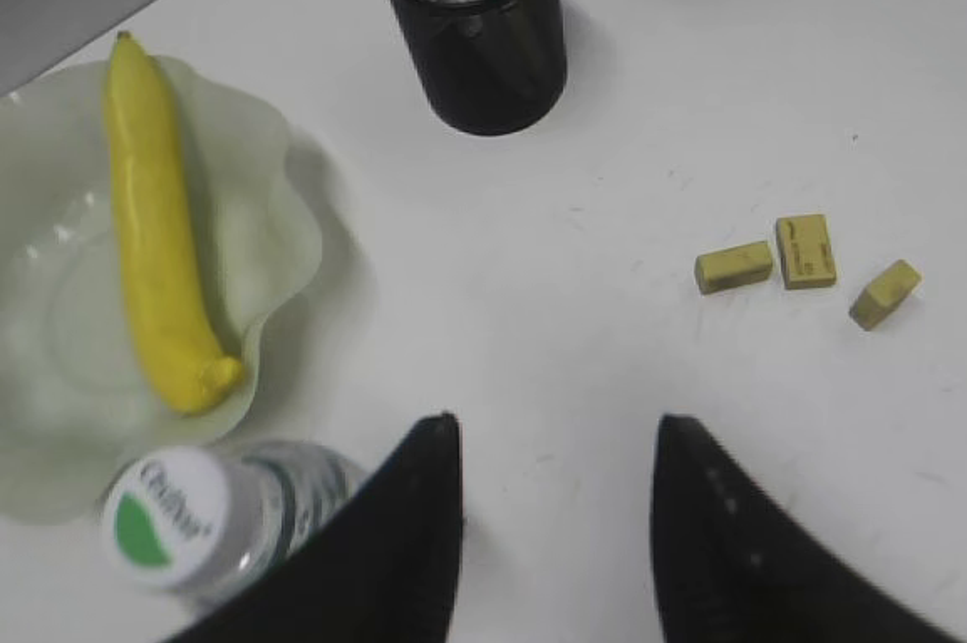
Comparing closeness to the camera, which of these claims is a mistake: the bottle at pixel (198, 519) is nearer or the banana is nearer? the banana is nearer
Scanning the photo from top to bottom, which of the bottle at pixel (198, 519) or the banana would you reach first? the banana
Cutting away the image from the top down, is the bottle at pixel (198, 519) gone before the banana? no
